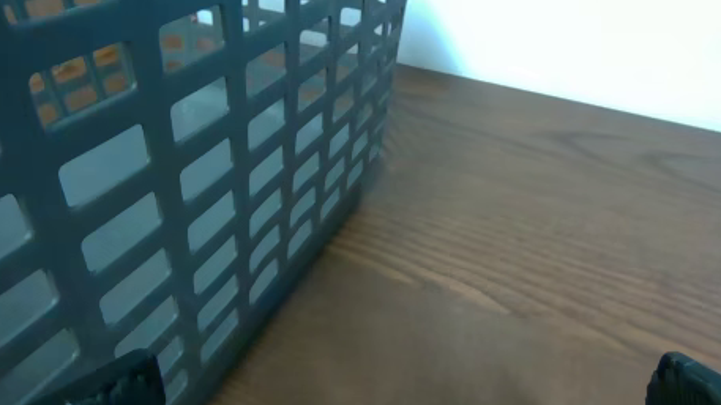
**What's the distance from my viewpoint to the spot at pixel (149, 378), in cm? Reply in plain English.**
From where the picture was taken, the spot at pixel (149, 378) is about 10.1 cm away.

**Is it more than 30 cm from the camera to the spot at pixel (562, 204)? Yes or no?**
yes

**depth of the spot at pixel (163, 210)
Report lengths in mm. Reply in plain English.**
In camera coordinates, the spot at pixel (163, 210) has a depth of 163 mm.

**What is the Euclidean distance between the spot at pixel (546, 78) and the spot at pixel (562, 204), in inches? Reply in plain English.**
The vector from the spot at pixel (546, 78) to the spot at pixel (562, 204) has a length of 9.0 in.

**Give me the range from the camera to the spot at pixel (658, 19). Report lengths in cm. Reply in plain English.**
The camera sees the spot at pixel (658, 19) at a depth of 49.5 cm.

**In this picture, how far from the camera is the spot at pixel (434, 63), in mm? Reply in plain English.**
Looking through the camera, the spot at pixel (434, 63) is about 633 mm away.

